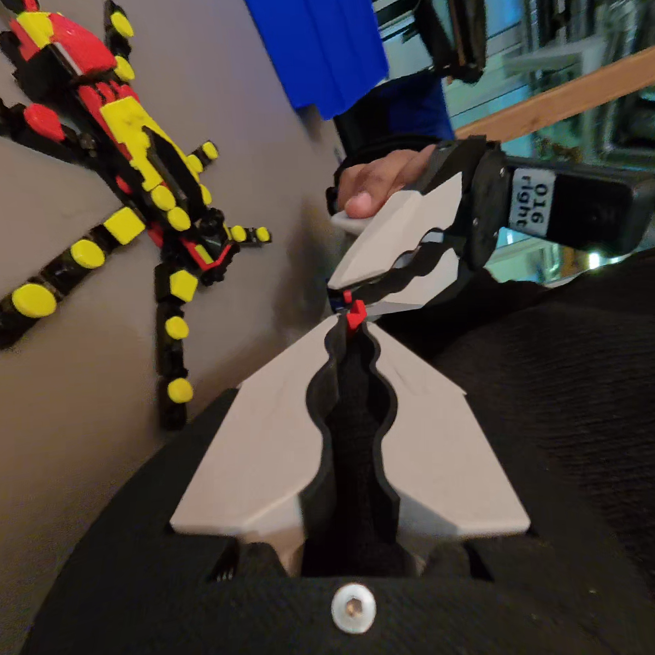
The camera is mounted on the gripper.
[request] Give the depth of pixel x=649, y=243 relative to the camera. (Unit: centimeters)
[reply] 285.7 centimeters.
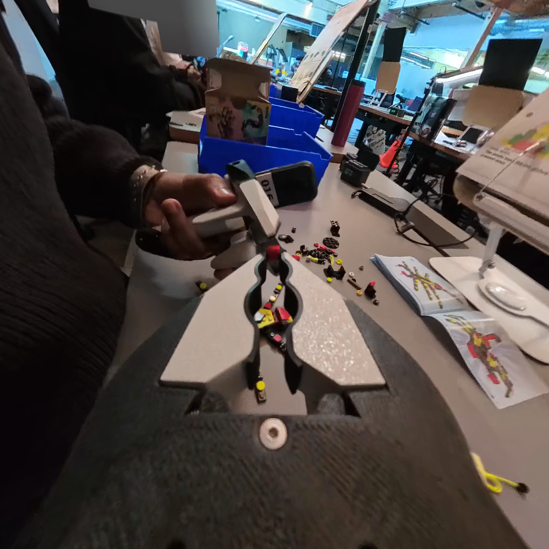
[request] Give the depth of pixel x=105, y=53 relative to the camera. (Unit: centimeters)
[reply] 72.7 centimeters.
